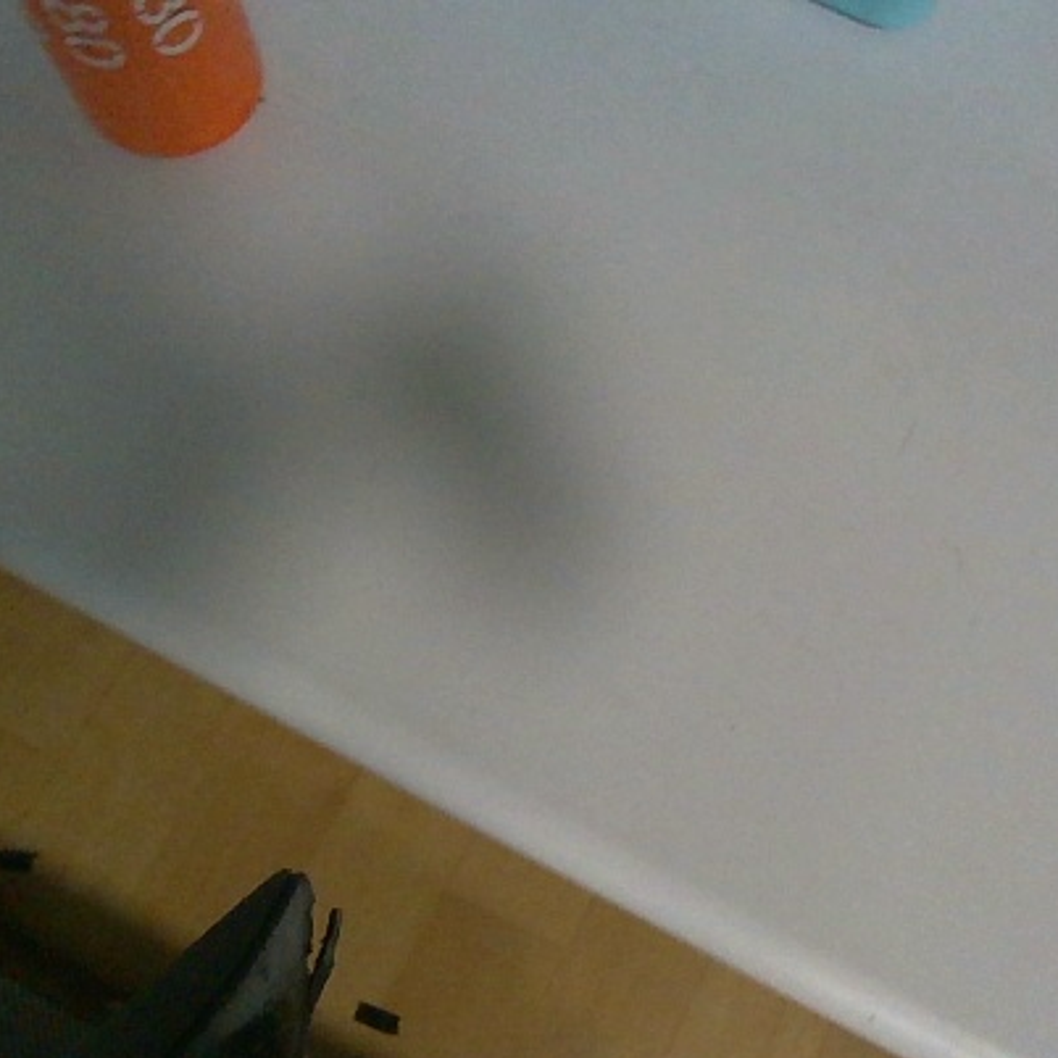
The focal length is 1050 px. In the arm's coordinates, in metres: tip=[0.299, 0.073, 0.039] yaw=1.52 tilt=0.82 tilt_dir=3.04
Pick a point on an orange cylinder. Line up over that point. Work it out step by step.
Orange cylinder: at (167, 72)
Going straight down, the gripper lands at: (555, 953)
Error right in the image ≈ -0.103 m
Error up in the image ≈ 0.179 m
Image right, in the arm's axes = (cos(yaw), sin(yaw)) = (cos(1.52), sin(1.52)) = (0.051, 0.999)
Image up, in the arm's axes = (-sin(yaw), cos(yaw)) = (-0.999, 0.051)
Move = error right · image right + error up · image up = -0.103 · (0.051, 0.999) + 0.179 · (-0.999, 0.051) = (-0.184, -0.094) m
New position = tip + move = (0.299, 0.073) + (-0.184, -0.094) = (0.115, -0.021) m
Distance to move = √((-0.184)² + (-0.094)²) = 0.207 m
Already lined up (within 0.02 m)? 0.207 ≥ 0.02, so no
